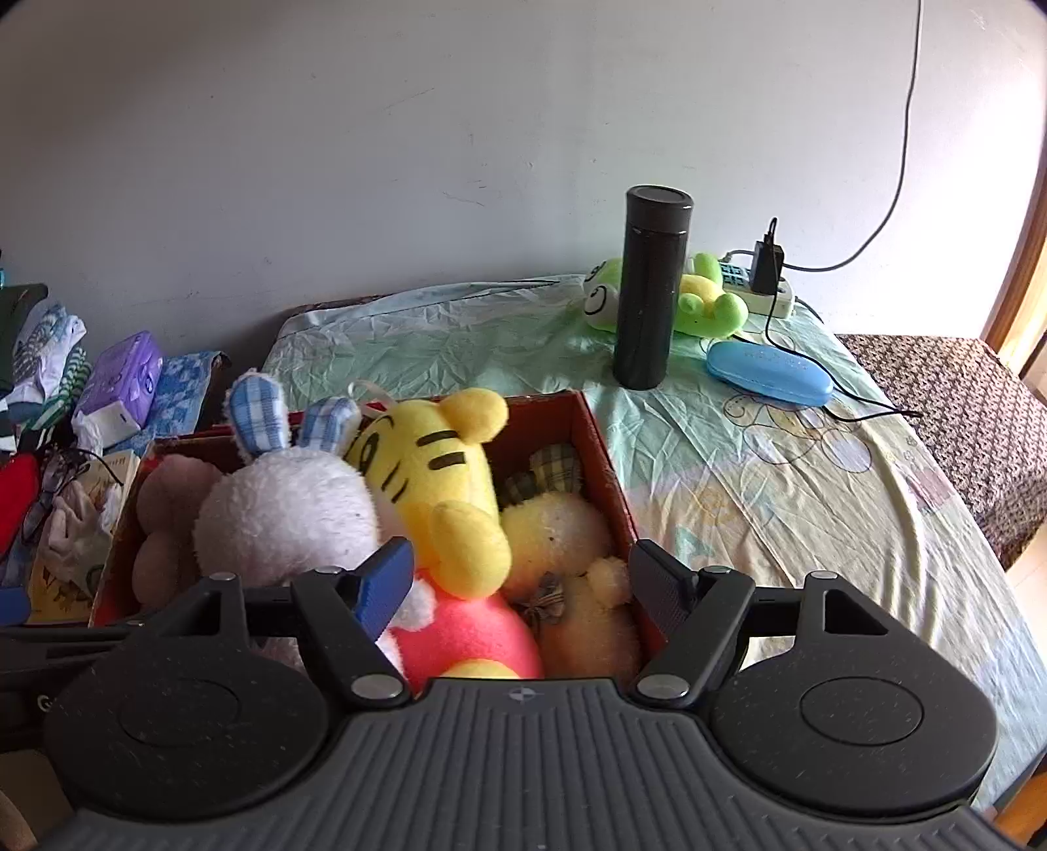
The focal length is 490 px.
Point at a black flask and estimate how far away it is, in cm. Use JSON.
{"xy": [647, 288], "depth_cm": 42.2}
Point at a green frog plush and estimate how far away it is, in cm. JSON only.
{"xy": [707, 302], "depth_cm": 51.9}
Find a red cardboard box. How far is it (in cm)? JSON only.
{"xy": [597, 448], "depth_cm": 25.7}
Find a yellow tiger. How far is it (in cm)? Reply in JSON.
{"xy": [431, 477], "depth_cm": 20.3}
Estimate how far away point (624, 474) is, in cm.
41.3
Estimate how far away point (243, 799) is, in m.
0.033
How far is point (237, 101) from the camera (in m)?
0.426
